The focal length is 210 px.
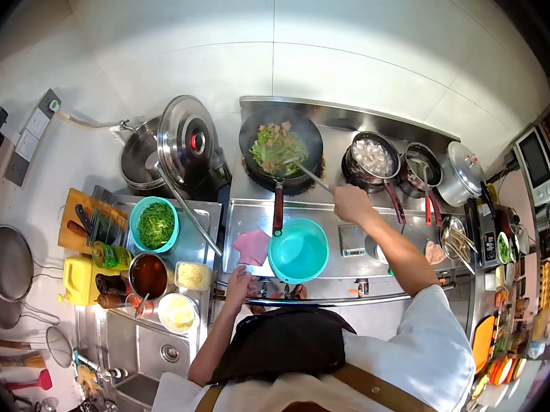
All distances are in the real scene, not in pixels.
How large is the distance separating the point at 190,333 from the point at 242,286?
366mm

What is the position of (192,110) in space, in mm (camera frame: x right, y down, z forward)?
(-351, -413, 791)

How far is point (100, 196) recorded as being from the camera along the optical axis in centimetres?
77.4

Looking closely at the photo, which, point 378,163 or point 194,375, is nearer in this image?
point 194,375

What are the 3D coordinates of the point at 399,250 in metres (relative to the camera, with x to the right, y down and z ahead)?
(0.255, 0.091, 0.373)

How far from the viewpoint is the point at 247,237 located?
81.8cm

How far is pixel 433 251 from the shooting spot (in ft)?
2.65

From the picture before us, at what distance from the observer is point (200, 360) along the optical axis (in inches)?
15.21

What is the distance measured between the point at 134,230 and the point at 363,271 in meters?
0.95

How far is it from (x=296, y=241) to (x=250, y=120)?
515 mm

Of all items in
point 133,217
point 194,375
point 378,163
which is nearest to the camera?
point 194,375

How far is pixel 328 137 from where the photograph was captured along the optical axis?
950 mm

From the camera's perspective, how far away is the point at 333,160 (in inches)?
35.75

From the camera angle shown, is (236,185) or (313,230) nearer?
(313,230)

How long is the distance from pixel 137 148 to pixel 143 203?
1.180 ft

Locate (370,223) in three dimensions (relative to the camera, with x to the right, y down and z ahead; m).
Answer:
(0.195, 0.036, 0.400)

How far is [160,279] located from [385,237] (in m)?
0.70

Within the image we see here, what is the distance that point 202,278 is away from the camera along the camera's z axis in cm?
69.2

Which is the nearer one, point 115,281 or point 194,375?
point 194,375

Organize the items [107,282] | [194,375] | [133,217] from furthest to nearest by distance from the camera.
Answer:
[133,217] → [107,282] → [194,375]

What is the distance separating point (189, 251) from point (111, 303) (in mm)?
392

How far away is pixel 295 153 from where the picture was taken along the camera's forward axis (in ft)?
2.82

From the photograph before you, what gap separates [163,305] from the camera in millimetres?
657
